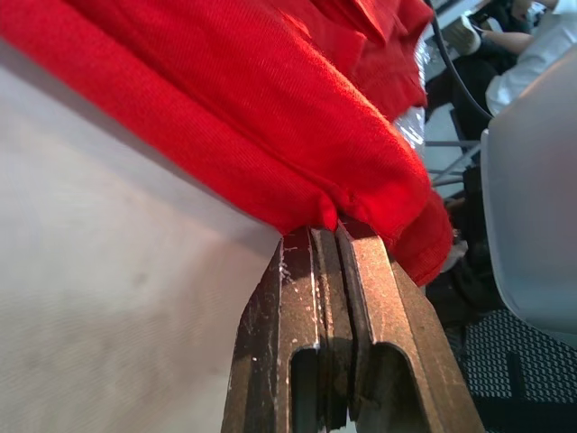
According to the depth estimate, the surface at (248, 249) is ten centimetres from the camera.
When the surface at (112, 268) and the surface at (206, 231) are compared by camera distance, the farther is the surface at (206, 231).
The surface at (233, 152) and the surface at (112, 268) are four centimetres apart.
